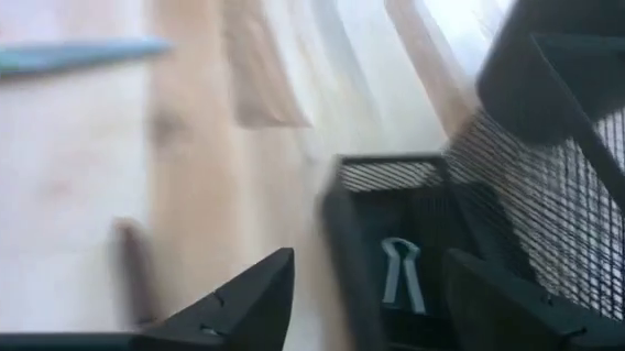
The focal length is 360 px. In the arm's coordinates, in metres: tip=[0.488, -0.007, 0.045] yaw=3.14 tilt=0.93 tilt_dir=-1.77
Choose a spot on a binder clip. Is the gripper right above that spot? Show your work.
Binder clip: at (414, 284)
Spot straight below the gripper: (327, 308)
Offset right in the picture ≈ 0.038 m
Offset up in the picture ≈ 0.011 m
Picture right, in the arm's axes = (cos(yaw), sin(yaw)) = (cos(3.14), sin(3.14)) = (-1.000, 0.002)
Picture up, in the arm's axes = (-sin(yaw), cos(yaw)) = (-0.002, -1.000)
Move = offset right × picture right + offset up × picture up = 0.038 × (-1.000, 0.002) + 0.011 × (-0.002, -1.000) = (-0.038, -0.011) m
Goal = tip + move = (0.488, -0.007) + (-0.038, -0.011) = (0.450, -0.018) m
Distance to move = √((-0.038)² + (-0.011)²) = 0.040 m
Lined up (within 0.02 m)? 0.040 ≥ 0.02, so no
